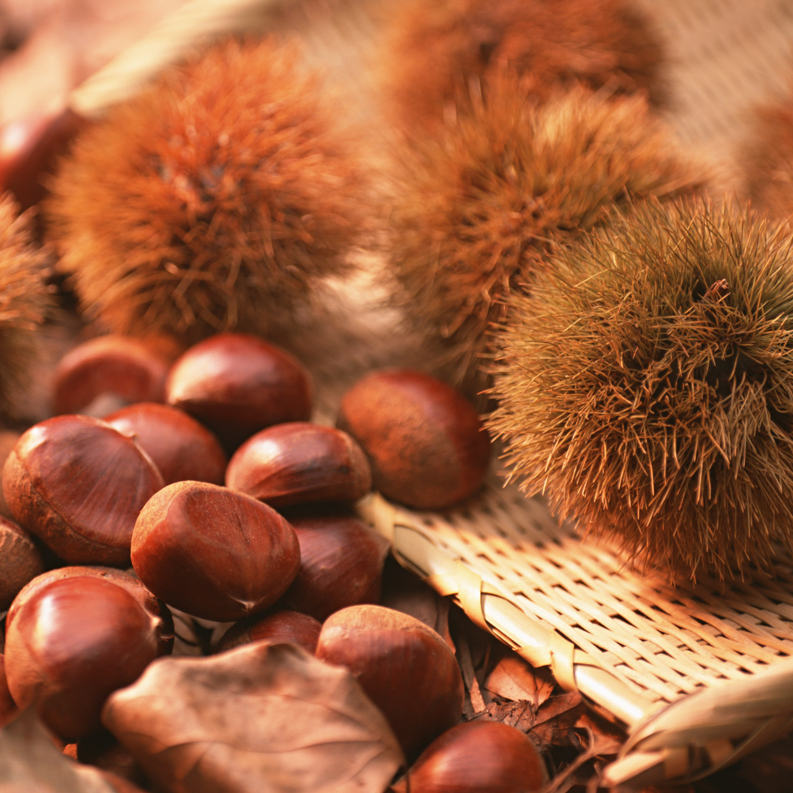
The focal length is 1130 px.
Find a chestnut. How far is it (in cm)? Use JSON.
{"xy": [214, 551], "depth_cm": 20.1}
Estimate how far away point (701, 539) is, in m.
0.21
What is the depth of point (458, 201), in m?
0.25
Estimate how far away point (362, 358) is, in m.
0.31
